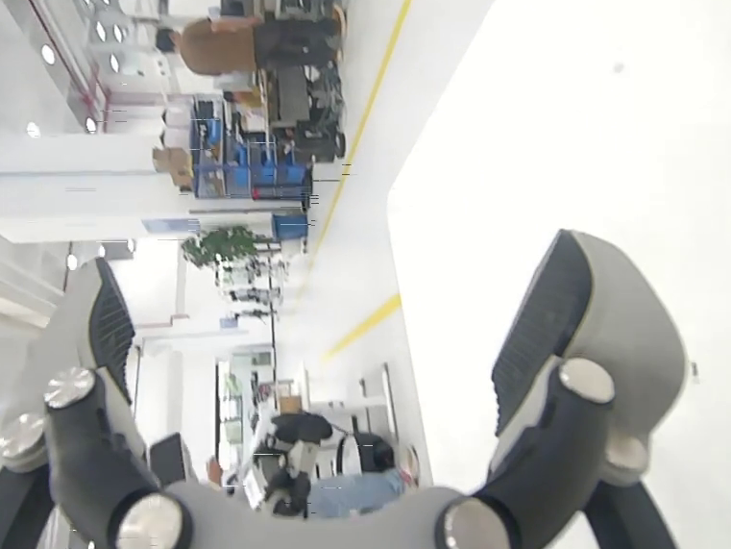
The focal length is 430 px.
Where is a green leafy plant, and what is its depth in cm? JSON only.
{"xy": [227, 242], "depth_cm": 617.8}
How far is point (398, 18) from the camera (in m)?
2.579
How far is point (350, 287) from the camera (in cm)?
382.8
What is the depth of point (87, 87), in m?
6.445
